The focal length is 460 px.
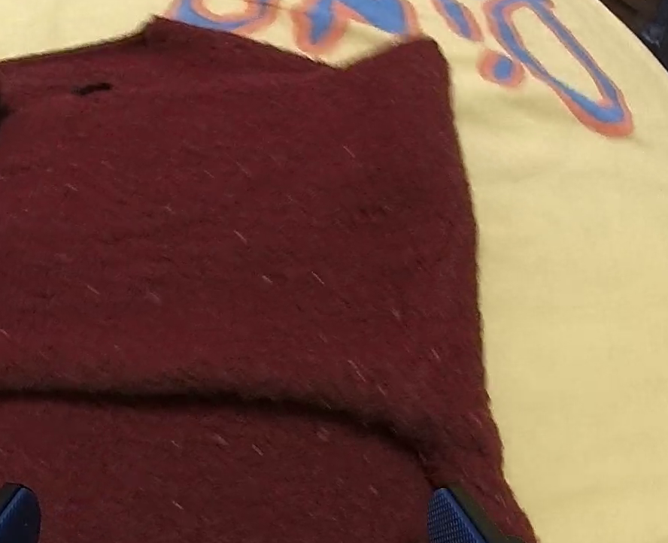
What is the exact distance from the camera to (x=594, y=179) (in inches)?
9.80

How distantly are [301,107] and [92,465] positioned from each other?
172 millimetres

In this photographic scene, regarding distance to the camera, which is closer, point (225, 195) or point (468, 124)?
point (225, 195)

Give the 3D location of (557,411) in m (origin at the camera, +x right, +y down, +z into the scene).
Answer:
(0.096, 0.053, 0.172)

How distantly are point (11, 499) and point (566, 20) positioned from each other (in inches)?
22.02

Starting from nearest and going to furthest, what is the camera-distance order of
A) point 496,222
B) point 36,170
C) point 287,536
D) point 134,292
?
point 287,536 → point 134,292 → point 36,170 → point 496,222

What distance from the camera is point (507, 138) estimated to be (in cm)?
24.6

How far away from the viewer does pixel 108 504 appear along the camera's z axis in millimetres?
119

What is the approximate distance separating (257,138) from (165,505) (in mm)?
150

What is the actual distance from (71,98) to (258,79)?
9.4cm

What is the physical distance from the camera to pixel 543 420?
16.9 cm

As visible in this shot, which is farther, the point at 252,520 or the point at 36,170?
the point at 36,170

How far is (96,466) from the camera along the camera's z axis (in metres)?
0.124

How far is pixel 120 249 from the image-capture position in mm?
162

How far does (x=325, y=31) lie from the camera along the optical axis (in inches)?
10.56

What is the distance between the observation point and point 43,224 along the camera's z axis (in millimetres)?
162

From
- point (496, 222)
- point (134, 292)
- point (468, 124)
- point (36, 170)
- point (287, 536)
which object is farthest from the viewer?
point (468, 124)

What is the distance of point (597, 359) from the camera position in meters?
0.189

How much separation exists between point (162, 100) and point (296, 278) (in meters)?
0.113

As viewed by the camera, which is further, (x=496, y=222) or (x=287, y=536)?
(x=496, y=222)

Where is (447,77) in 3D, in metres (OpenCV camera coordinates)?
(0.057, -0.093, 0.205)

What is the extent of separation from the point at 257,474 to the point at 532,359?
122 millimetres

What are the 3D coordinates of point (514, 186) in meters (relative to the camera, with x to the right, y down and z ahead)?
(0.095, -0.047, 0.229)
